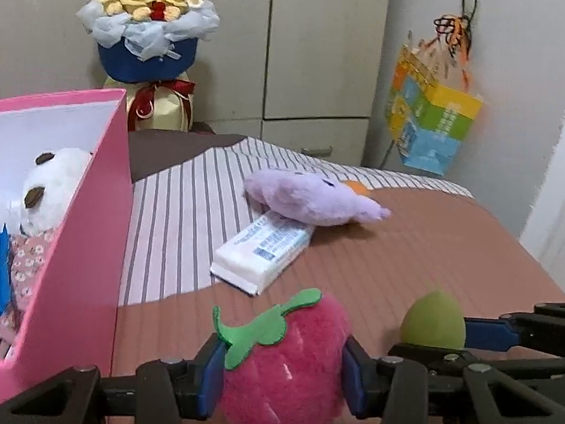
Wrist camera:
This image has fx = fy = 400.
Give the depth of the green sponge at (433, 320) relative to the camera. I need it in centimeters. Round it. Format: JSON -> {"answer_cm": 22}
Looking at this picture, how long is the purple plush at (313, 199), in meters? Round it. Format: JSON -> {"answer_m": 0.12}
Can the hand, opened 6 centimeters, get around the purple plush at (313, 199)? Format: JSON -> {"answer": true}
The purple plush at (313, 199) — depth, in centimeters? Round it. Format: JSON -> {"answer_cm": 30}
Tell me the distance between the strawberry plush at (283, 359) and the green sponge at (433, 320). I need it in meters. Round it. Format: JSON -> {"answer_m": 0.12}
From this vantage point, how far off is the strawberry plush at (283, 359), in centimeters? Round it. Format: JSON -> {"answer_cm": 13}
